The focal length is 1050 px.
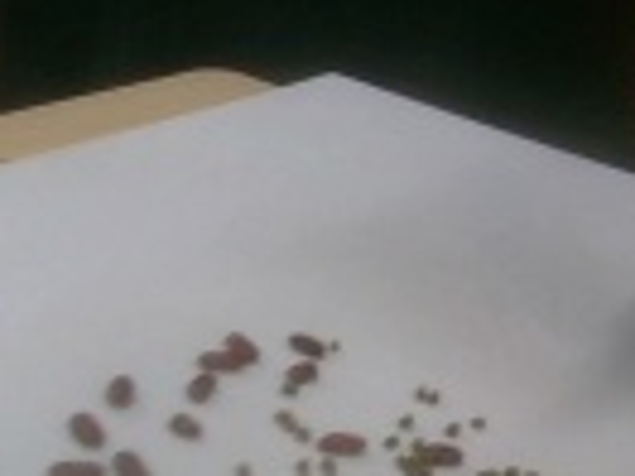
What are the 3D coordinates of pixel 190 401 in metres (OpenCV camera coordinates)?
(-0.044, 0.056, 0.351)

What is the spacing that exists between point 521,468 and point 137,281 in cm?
17.0

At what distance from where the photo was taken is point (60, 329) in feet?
1.247

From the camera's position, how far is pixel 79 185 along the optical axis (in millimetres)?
500

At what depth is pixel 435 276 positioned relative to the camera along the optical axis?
46.5 cm

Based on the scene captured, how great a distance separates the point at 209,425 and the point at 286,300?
3.77 inches

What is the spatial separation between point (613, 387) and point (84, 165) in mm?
274

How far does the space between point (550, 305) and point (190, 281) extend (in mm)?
153

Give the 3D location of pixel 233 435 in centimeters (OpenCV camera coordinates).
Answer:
(-2.8, 6.5, 33.7)

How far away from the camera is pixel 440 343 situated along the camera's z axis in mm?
413

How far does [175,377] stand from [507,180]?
28.0 cm

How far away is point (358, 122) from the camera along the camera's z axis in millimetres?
635

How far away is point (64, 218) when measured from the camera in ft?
1.527

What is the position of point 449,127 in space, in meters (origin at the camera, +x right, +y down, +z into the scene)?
(0.076, -0.064, 0.652)

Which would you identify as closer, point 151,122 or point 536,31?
point 151,122

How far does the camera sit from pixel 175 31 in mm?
1420

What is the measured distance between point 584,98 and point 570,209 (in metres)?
0.365

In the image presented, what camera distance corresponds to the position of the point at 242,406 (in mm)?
354

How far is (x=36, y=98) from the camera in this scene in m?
1.661
